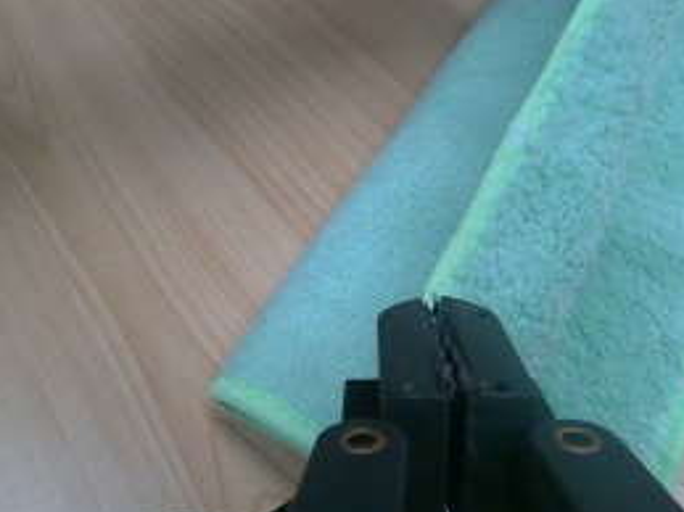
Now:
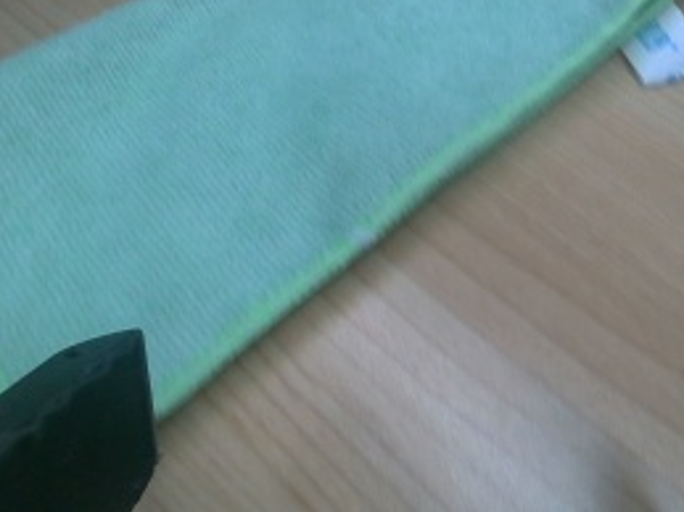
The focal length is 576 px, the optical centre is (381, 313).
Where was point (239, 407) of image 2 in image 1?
hidden
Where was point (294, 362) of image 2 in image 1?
hidden
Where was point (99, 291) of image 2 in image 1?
[328, 278]
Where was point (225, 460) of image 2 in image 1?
hidden
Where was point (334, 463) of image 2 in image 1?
hidden
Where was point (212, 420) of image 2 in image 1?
hidden
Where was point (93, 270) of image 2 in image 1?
[322, 261]
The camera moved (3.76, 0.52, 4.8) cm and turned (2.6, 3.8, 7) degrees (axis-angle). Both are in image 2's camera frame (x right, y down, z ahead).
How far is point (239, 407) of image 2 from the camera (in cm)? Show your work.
Same point in image 1: hidden, so can't triangulate
Depth by eye ≈ 12.8 cm
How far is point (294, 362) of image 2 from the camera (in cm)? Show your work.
Same point in image 1: hidden, so can't triangulate
Depth by eye ≈ 13.3 cm
